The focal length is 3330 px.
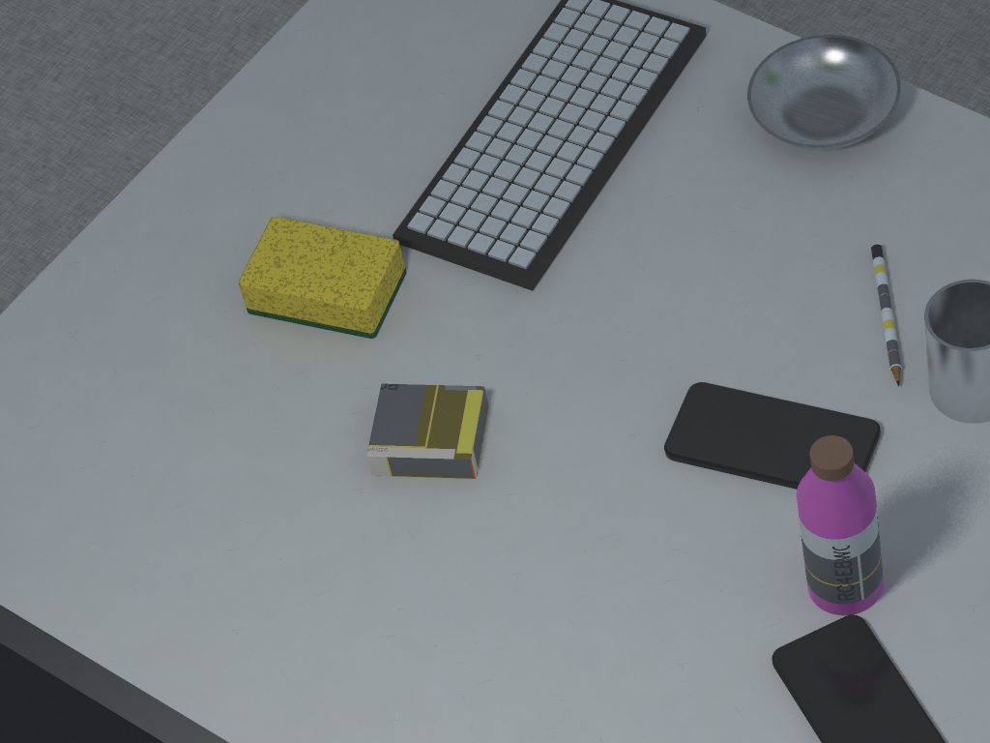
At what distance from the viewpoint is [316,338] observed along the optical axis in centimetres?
265.5

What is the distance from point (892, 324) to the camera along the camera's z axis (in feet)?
8.430

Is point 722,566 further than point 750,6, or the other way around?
point 750,6

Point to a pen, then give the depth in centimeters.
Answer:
(887, 312), 257.7 centimeters

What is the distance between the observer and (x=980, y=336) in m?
2.530

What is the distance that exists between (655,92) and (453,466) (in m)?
0.405

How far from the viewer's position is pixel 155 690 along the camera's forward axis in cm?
246.7

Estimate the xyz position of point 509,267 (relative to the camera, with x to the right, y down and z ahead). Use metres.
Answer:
(0.012, -0.083, 2.653)

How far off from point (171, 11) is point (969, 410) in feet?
5.310

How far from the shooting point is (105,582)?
253.4 cm

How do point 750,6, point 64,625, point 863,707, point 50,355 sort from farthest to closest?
1. point 750,6
2. point 50,355
3. point 64,625
4. point 863,707

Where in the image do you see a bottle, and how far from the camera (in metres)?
[839, 530], 2.337 metres

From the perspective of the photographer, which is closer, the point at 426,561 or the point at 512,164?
the point at 426,561

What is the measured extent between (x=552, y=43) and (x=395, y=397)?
0.391 metres

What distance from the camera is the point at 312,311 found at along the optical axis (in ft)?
8.671

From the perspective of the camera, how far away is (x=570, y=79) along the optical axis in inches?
108.89

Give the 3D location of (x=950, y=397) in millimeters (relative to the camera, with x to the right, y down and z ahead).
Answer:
(342, 19, 2494)

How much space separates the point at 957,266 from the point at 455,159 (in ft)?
1.390

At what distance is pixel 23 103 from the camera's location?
381.2cm
